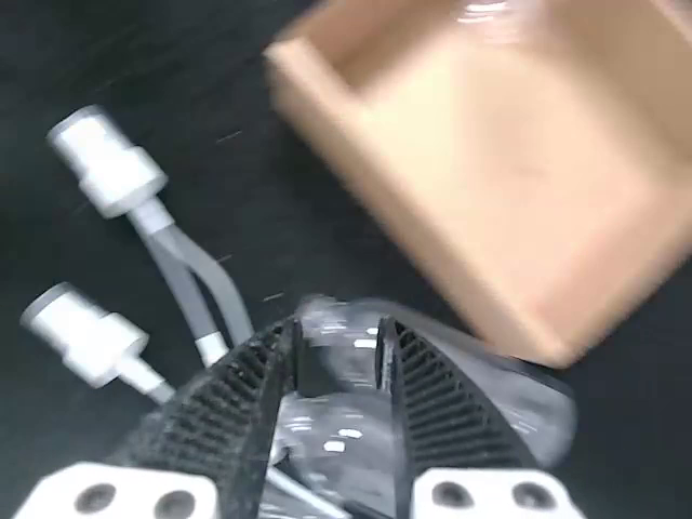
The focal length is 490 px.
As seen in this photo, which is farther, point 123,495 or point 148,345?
point 148,345

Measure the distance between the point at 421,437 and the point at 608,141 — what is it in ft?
0.708

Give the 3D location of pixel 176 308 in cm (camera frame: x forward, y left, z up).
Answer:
(22.0, 7.3, -2.5)

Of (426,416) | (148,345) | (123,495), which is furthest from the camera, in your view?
(148,345)

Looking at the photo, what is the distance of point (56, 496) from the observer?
0.073 m

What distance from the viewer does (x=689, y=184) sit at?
23.9cm

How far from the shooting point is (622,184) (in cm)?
24.4

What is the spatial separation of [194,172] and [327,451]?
138mm

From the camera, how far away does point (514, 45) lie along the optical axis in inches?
9.64

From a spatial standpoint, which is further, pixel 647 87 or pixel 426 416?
pixel 647 87

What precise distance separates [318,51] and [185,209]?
9.3 centimetres

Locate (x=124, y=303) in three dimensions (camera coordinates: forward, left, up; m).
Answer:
(0.218, 0.095, -0.022)

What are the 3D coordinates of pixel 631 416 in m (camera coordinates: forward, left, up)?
(0.237, -0.141, -0.079)

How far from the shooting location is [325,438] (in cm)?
21.5

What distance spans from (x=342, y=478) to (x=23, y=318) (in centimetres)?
15.6

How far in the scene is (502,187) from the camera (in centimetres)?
23.8

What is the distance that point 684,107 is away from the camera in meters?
0.236

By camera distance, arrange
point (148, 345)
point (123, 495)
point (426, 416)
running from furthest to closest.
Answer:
point (148, 345), point (426, 416), point (123, 495)

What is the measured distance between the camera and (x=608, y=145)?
24.5cm

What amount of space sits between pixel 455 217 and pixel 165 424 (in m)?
0.175

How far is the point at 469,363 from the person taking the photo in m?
0.218

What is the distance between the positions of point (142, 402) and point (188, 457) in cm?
14.7
